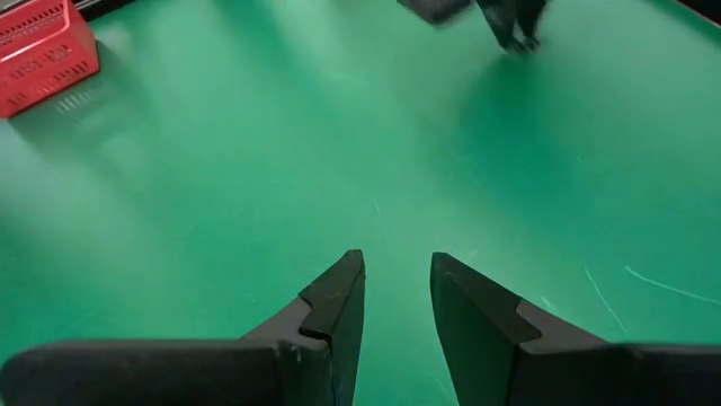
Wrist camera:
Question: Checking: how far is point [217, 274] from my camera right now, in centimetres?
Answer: Roughly 25.8 centimetres

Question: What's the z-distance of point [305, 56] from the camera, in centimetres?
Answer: Roughly 36.6 centimetres

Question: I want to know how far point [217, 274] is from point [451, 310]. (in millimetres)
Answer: Roughly 216 millimetres

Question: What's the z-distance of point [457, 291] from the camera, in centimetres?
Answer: Roughly 7.8 centimetres

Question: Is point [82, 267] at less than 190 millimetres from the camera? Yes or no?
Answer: No

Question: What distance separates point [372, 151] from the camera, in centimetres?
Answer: Roughly 28.5 centimetres

